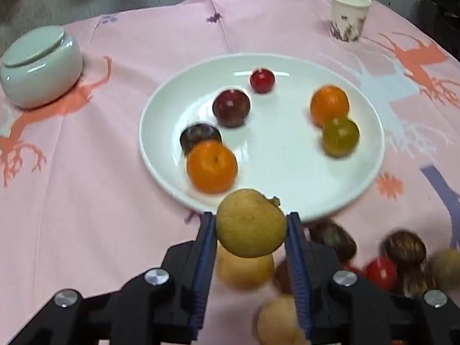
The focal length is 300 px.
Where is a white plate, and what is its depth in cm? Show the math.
Location: (353, 175)
Edges: (139, 123), (385, 146)
Size in the image = √((385 - 139)² + (146 - 123)²) = 247 px
Physical size ≈ 25.2 cm
Depth = focal length · physical size / size in the image = 300 · 25.2 / 247 = 30.6 cm
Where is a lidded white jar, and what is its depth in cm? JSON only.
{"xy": [42, 66], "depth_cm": 33.5}
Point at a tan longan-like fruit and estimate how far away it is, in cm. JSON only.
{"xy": [250, 228], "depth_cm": 10.6}
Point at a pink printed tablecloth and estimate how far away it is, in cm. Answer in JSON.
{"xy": [52, 225], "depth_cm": 24.1}
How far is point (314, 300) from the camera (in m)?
0.074
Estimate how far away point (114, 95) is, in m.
0.378
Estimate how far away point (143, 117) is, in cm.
30.4
